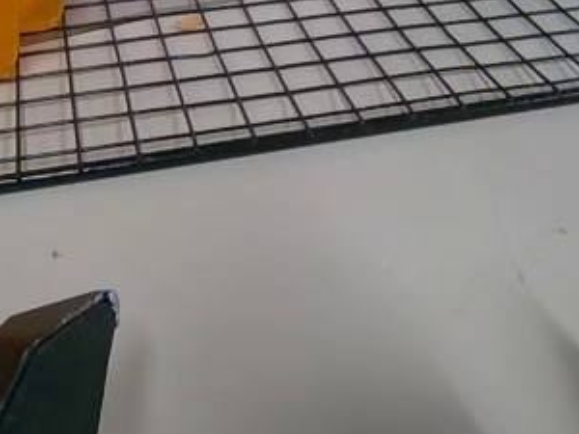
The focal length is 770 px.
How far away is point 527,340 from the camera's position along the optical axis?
0.434 ft

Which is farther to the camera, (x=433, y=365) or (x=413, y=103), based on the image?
(x=413, y=103)

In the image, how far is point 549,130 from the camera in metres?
0.184

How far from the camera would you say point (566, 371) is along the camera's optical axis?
0.416ft

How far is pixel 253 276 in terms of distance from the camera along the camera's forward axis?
144 mm

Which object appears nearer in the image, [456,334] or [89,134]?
[456,334]

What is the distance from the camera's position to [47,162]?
0.173m

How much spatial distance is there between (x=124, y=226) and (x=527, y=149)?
0.093 metres

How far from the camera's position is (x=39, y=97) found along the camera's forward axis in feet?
0.636

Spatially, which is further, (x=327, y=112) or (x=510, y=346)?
(x=327, y=112)

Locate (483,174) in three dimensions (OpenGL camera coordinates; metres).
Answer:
(0.043, 0.009, -0.170)

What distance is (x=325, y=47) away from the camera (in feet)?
0.695

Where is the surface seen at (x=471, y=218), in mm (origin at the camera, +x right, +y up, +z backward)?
(38, -1, -158)

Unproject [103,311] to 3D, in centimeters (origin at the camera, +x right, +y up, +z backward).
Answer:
(-2.6, -1.3, -10.6)

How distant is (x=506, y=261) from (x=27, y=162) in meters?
0.106

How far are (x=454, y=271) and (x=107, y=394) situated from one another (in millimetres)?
68

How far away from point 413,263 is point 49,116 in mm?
97

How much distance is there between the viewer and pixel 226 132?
182mm

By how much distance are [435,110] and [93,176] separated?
8.2 centimetres

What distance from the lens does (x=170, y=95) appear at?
0.633ft
